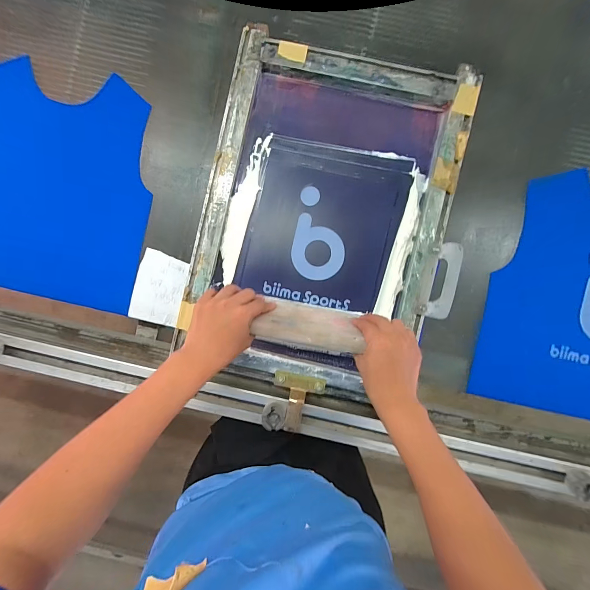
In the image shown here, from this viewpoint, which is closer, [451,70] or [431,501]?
[431,501]

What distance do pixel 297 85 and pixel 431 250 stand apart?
364 millimetres

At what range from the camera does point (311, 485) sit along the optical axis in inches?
15.58

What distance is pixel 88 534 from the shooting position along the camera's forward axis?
0.961 ft

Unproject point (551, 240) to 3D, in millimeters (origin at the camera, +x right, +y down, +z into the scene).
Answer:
(446, -94, 556)

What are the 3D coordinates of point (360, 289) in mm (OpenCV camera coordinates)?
(114, -10, 553)

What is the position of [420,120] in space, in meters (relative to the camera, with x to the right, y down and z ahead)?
(0.216, -0.301, 0.550)

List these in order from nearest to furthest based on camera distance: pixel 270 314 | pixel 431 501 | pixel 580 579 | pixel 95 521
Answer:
1. pixel 95 521
2. pixel 431 501
3. pixel 270 314
4. pixel 580 579

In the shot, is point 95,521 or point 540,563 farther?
point 540,563

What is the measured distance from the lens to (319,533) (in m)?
0.301

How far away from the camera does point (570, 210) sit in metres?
0.540

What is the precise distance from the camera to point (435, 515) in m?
0.348

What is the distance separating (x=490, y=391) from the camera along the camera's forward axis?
1.819 ft

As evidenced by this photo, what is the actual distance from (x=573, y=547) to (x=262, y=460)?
5.203 ft

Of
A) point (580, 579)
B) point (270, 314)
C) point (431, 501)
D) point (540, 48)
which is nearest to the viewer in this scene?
point (431, 501)

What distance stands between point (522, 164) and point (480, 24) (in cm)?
24.5

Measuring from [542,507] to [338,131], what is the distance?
1623mm

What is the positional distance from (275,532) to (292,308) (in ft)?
0.969

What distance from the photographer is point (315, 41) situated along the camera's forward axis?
0.549 meters

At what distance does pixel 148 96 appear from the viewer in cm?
56.0

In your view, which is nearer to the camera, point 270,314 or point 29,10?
point 270,314

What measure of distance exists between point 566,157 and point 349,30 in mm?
422

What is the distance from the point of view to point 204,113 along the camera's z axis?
560mm
